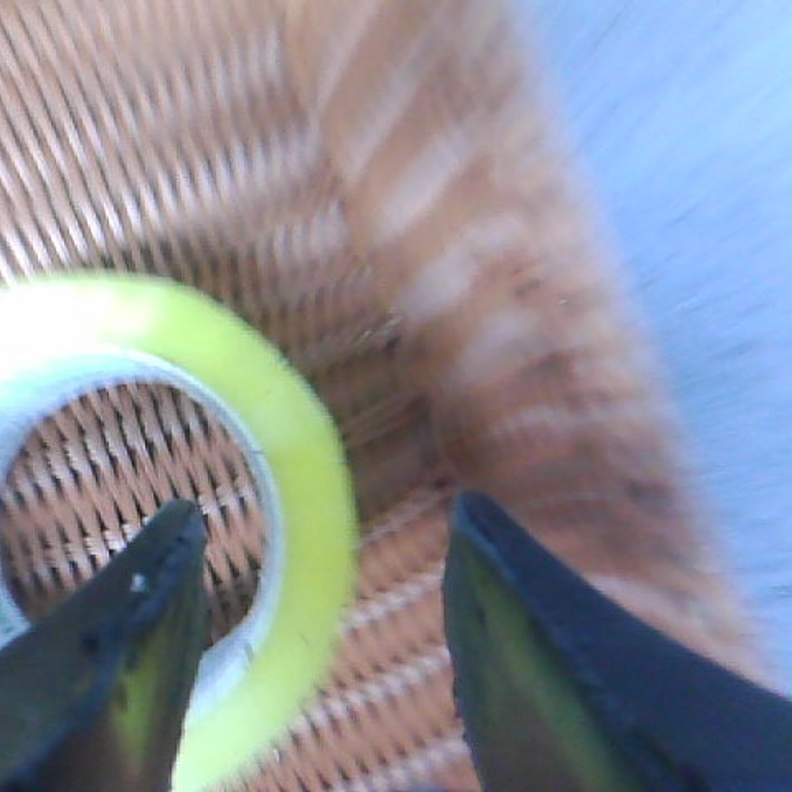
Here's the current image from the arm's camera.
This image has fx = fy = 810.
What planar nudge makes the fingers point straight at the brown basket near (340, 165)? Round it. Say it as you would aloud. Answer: One centimetre to the right, four centimetres up
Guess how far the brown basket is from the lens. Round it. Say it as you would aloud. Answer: Twenty-three centimetres
